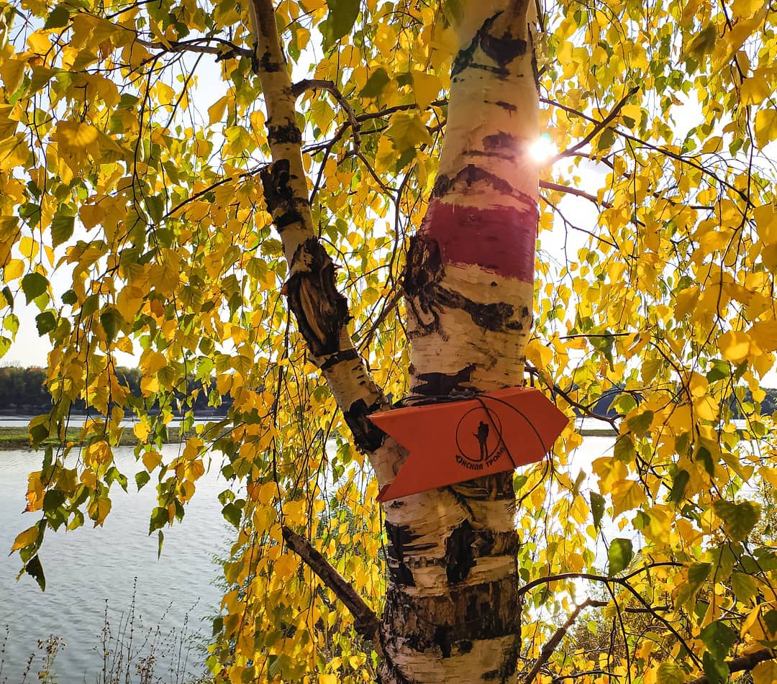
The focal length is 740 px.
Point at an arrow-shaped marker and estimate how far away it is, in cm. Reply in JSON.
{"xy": [470, 437], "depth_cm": 90.7}
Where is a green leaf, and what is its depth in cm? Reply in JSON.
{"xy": [737, 517], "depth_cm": 92.6}
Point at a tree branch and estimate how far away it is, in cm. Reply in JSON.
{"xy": [336, 585], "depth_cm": 116.5}
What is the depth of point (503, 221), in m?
0.969
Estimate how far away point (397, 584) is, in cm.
93.8
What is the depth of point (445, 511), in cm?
91.8
